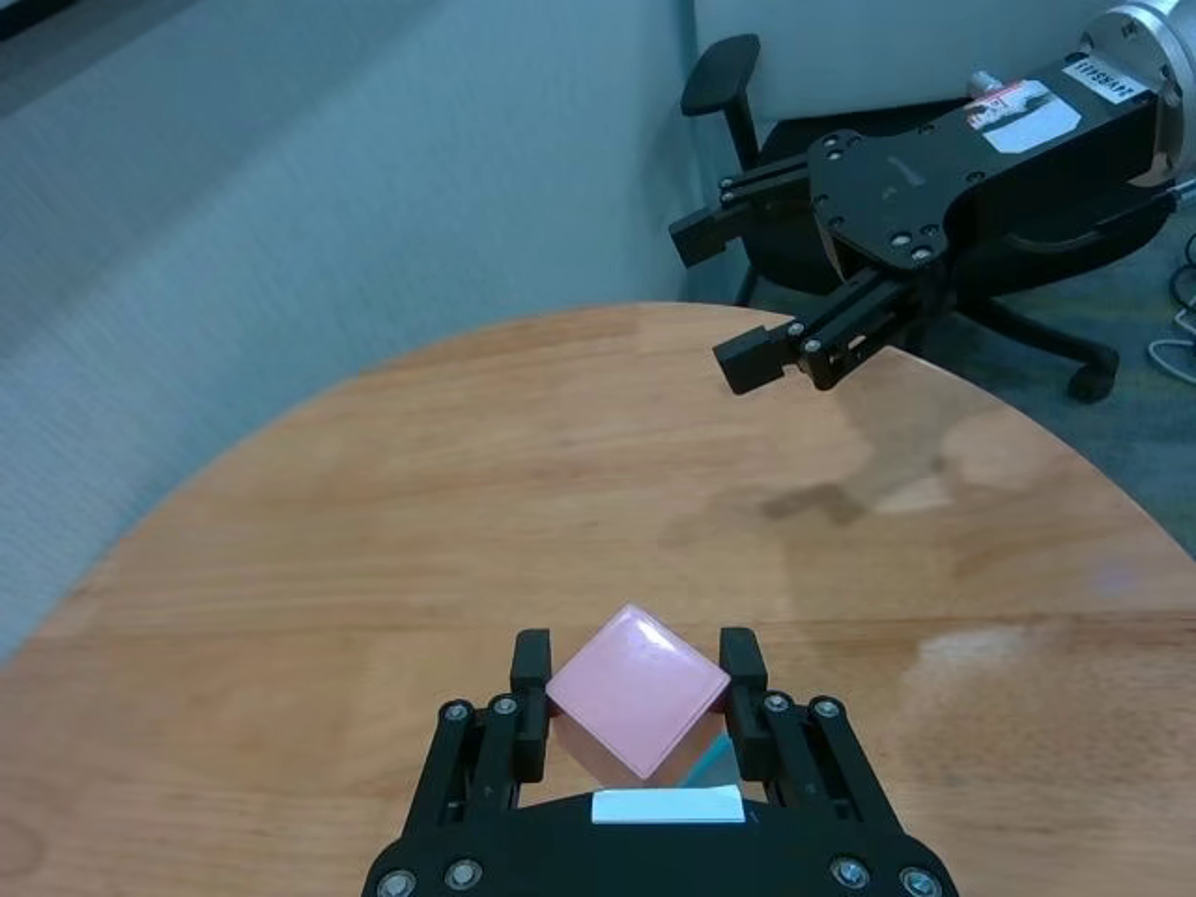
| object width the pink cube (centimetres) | 3.4 |
